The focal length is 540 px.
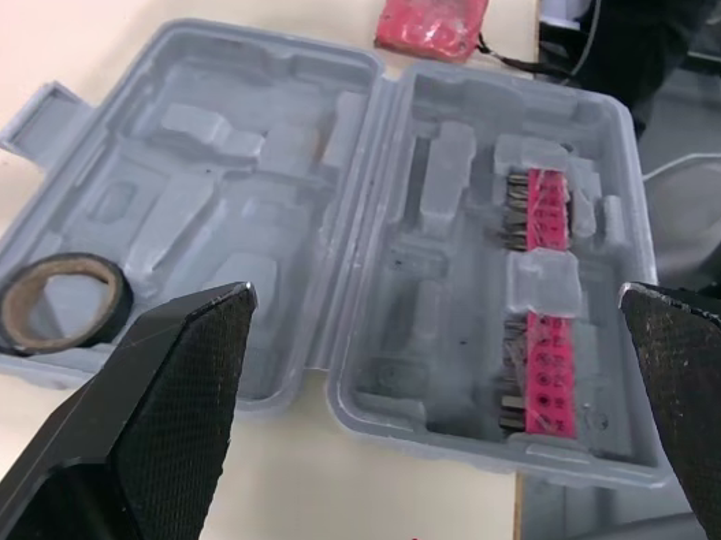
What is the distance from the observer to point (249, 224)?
0.757 ft

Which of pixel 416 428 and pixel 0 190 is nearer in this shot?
pixel 416 428

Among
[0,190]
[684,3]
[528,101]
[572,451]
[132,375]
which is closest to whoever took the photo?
[132,375]

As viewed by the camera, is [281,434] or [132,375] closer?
[132,375]

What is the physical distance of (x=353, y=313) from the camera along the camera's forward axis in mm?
195

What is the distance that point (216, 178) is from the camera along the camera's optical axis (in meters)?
0.242

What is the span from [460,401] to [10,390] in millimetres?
155

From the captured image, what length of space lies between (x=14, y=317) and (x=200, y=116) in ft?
0.380

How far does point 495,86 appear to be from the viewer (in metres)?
0.270

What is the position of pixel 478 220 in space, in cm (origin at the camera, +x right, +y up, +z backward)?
(5.3, 2.2, -23.8)

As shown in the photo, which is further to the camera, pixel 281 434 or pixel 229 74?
pixel 229 74

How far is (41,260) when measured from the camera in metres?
0.206

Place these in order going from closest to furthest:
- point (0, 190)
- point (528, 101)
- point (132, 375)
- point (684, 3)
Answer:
1. point (132, 375)
2. point (0, 190)
3. point (528, 101)
4. point (684, 3)

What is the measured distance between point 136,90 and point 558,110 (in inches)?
8.43

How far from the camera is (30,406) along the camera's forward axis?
0.596 feet

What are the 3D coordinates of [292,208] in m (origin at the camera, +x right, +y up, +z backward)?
(-0.030, 0.028, -0.238)

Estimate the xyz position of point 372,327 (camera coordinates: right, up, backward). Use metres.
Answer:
(0.005, -0.022, -0.203)

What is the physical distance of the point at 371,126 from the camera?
0.829 ft

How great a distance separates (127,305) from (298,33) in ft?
0.653

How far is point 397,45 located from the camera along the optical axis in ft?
1.030

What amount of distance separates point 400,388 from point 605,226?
12.2cm

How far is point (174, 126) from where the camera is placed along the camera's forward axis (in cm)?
24.8

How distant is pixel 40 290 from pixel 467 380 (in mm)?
162
